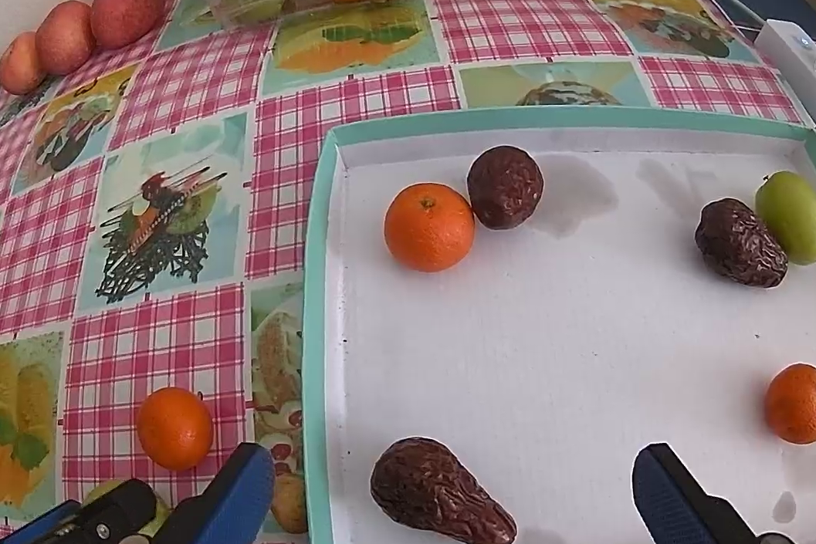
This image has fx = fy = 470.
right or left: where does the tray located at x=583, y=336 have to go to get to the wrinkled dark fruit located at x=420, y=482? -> Left
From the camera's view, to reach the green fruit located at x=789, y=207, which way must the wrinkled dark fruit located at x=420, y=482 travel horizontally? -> Right
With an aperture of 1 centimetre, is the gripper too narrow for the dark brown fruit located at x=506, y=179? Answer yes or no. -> Yes
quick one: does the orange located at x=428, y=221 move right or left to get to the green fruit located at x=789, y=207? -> Right
